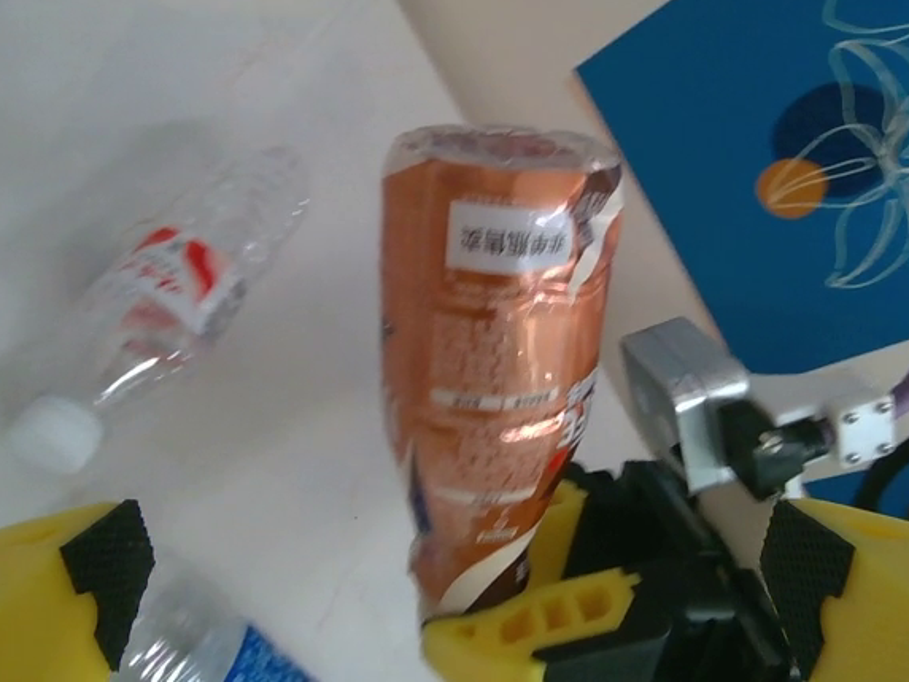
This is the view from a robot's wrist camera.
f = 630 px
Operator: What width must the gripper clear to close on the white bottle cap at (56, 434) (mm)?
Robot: 32
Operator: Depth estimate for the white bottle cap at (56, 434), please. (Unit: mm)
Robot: 249
